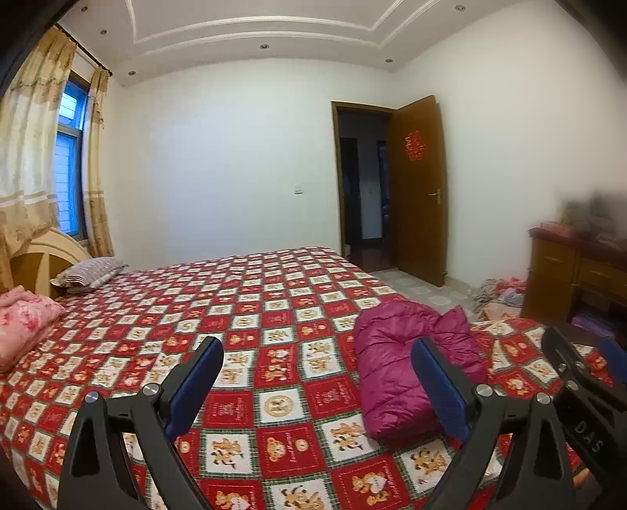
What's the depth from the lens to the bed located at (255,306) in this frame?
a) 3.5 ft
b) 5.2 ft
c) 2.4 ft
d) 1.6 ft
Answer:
c
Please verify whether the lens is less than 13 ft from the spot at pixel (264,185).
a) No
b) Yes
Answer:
b
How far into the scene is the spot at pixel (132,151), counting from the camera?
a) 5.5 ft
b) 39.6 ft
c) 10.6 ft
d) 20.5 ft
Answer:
a
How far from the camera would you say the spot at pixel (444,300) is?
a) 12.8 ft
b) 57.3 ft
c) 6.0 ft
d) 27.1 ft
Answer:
c
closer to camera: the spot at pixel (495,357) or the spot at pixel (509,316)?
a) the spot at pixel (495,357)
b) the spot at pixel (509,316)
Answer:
a
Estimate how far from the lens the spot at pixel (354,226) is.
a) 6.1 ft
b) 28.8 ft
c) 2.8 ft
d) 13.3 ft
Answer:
d
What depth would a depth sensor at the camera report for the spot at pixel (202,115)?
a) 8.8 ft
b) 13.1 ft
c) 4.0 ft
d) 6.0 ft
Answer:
d
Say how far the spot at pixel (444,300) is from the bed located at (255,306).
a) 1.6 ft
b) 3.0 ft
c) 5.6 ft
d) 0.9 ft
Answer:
c
